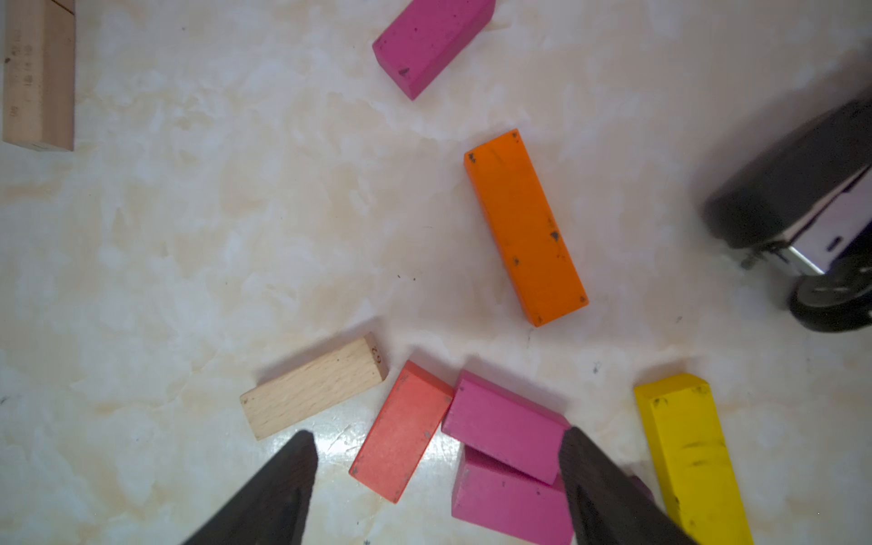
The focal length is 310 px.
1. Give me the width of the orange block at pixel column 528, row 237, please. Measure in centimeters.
3.0 cm
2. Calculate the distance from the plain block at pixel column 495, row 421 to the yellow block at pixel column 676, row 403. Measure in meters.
0.087 m
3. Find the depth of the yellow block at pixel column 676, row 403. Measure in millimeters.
147 mm
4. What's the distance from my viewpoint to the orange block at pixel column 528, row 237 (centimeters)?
15.2 cm
